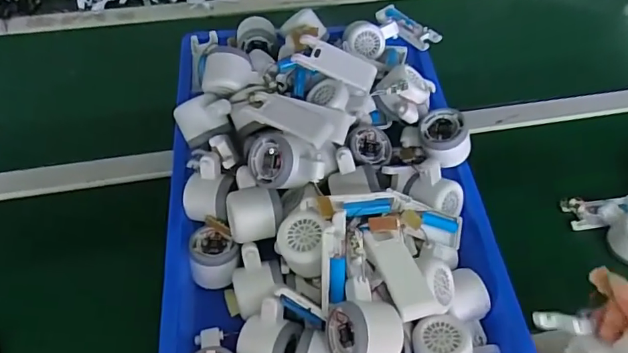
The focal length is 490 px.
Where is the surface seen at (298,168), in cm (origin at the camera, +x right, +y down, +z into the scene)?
(-1.6, -0.8, 51.9)

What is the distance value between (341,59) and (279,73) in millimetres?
89

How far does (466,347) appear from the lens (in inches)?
19.08

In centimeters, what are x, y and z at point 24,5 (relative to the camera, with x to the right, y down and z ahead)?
(-51.1, -30.2, 86.9)

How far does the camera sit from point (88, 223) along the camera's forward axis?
2.363 feet

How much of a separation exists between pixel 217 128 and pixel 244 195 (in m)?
0.12

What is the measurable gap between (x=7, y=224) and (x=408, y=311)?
528 mm

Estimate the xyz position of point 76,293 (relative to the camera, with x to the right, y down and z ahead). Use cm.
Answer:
(-34.5, 17.1, 71.5)

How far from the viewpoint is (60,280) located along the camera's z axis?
69.9 cm

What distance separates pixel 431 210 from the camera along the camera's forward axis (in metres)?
0.57

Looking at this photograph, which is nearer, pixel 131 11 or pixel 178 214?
pixel 178 214

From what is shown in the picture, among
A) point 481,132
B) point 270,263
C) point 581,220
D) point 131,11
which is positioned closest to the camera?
point 270,263

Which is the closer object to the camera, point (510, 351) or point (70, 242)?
point (510, 351)

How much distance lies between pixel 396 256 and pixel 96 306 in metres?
0.49

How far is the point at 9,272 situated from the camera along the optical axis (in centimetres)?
65.1

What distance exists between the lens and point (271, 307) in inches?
19.63

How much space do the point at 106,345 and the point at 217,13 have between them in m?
0.59

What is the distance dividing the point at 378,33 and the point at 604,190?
393 millimetres

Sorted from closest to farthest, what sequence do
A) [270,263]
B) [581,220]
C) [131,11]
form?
[270,263] < [581,220] < [131,11]

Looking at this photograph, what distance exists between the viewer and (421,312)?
1.556 ft

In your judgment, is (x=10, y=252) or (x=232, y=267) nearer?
(x=232, y=267)

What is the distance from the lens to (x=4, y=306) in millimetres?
649

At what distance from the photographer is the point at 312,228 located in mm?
495
